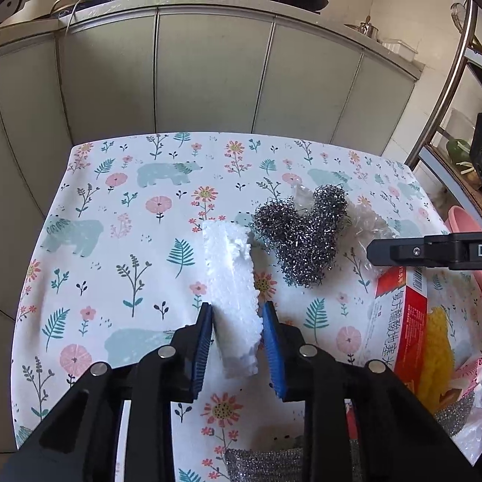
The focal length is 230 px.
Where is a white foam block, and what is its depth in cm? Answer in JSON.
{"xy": [230, 278], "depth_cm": 13.5}
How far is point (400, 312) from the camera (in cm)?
11.4
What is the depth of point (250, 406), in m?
0.11
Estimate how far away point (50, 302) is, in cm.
11.7
